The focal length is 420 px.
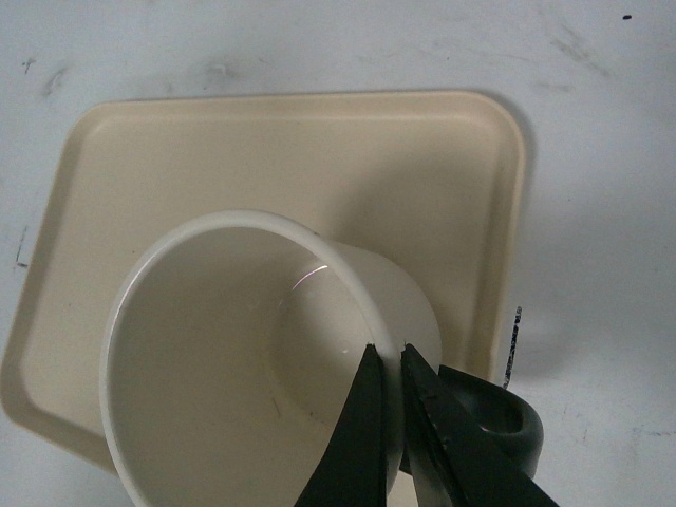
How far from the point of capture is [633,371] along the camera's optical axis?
0.160m

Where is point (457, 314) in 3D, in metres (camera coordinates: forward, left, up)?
(0.185, -0.052, -0.024)

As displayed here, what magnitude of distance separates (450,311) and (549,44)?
0.132 metres

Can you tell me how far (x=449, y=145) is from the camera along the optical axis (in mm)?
200

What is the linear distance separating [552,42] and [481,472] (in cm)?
20.2

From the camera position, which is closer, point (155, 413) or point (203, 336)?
point (155, 413)

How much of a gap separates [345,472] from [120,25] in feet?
1.235

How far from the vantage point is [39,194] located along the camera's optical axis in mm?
322

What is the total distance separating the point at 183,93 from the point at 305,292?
181 mm

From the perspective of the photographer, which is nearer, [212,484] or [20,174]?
[212,484]

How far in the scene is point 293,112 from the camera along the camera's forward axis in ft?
0.770

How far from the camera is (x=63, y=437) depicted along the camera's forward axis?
0.260 meters

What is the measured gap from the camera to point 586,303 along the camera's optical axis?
170mm

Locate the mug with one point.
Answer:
(242, 358)

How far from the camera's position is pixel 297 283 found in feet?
0.620

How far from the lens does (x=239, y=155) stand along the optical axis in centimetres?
24.7

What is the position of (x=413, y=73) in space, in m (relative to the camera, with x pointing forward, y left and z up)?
(0.218, -0.039, 0.096)

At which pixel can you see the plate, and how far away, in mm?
(317, 158), 226 mm

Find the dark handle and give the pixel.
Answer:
[505,417]

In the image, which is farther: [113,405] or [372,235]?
[372,235]
